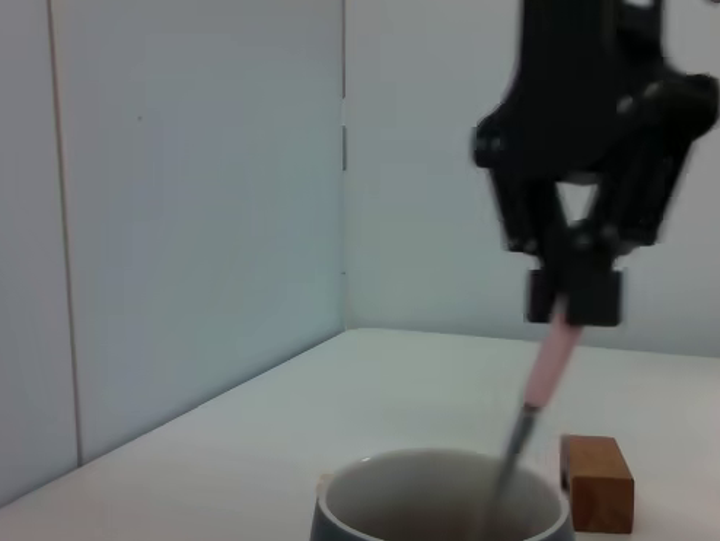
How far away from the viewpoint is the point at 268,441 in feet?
1.879

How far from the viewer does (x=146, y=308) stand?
58.0 cm

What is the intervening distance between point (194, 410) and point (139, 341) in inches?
3.31

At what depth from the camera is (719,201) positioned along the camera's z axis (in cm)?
76.2

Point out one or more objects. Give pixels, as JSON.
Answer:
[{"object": "spoon", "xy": [545, 376]}]

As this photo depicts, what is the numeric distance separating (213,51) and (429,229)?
29.7cm

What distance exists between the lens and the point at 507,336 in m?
0.843

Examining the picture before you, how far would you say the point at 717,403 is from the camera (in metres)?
0.638

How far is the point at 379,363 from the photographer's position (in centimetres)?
75.6

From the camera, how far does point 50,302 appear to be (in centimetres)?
49.8

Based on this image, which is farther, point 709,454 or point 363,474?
point 709,454

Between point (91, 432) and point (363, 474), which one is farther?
point (91, 432)

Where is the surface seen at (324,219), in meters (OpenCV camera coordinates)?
(-0.033, -0.048, 0.830)

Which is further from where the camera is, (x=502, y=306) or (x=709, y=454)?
(x=502, y=306)

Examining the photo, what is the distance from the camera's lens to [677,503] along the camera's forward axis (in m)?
0.472

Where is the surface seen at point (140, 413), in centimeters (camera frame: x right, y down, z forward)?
(-14.5, 9.4, 58.0)

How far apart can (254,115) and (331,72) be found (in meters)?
0.153

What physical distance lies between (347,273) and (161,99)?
34.4 centimetres
